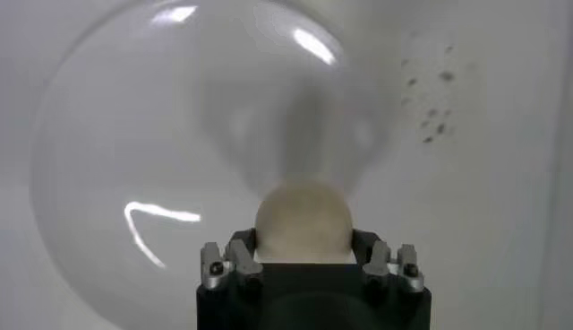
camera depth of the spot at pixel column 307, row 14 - 28.7 centimetres.
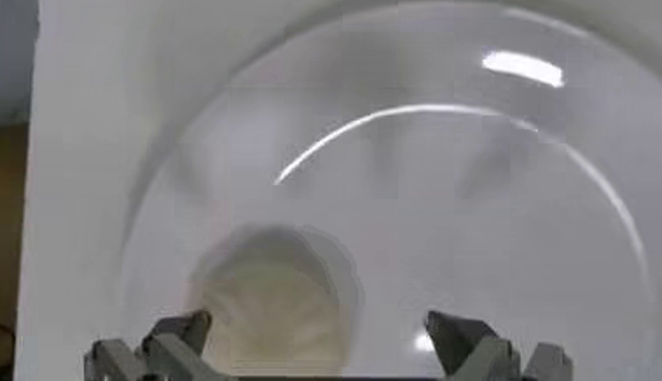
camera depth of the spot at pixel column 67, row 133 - 29.9 centimetres.
